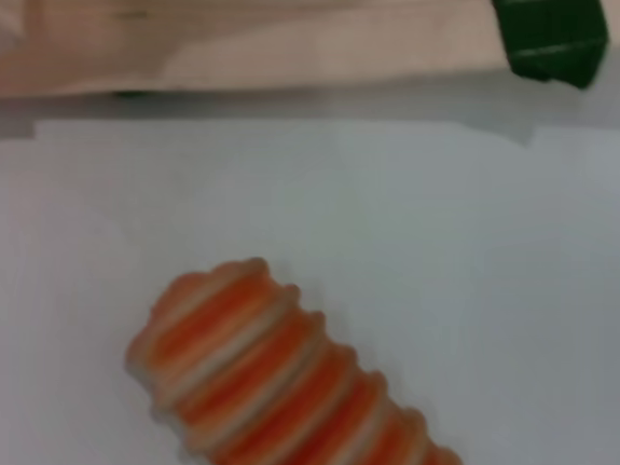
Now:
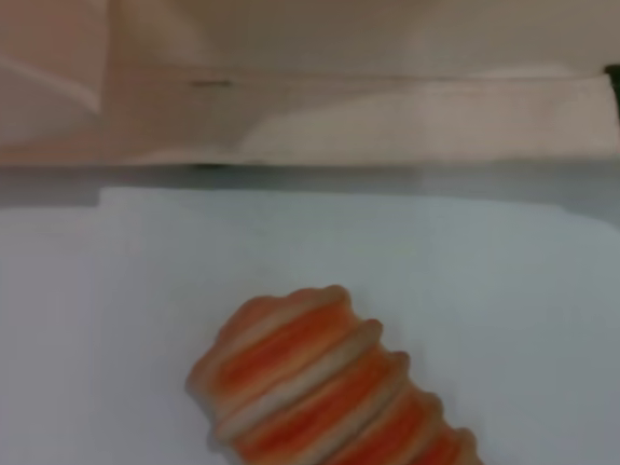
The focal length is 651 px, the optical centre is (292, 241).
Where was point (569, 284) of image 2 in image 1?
[479, 196]
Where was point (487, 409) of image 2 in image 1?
[411, 309]
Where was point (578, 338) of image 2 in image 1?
[489, 243]
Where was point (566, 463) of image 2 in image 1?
[484, 353]
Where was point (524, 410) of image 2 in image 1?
[444, 308]
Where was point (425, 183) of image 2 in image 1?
[345, 112]
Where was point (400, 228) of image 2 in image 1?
[325, 153]
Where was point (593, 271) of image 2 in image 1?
[500, 184]
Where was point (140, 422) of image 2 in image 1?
[97, 337]
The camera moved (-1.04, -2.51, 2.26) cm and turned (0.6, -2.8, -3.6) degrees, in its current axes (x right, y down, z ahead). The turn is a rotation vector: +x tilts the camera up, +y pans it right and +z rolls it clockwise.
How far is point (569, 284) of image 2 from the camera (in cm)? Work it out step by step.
Same point in image 1: (479, 196)
Lens distortion: small
Without the rotation = (479, 196) rotated by (-0.6, 2.8, 3.6) degrees = (516, 215)
Shift in y = 215 − 284 = -69 px
Pixels from centre = 215 − 241 = -26 px
Depth = (focal length × move down − pixels from centre × move ahead) ÷ shift = (651 × (-2.51) − (-26) × 2.26) ÷ (-69) = (-1634.01 − (-58.76)) ÷ (-69) = -1575.25 ÷ (-69) = 22.8 cm
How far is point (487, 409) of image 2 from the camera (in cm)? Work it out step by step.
Same point in image 1: (411, 309)
Lens distortion: small
Without the rotation = (411, 309) rotated by (-0.6, 2.8, 3.6) degrees = (440, 325)
Shift in y = 325 − 409 = -84 px
Pixels from centre = 325 − 241 = 84 px
Depth = (focal length × move down − pixels from centre × move ahead) ÷ shift = (651 × (-2.51) − 84 × 2.26) ÷ (-84) = (-1634.01 − 189.84) ÷ (-84) = -1823.85 ÷ (-84) = 21.7 cm
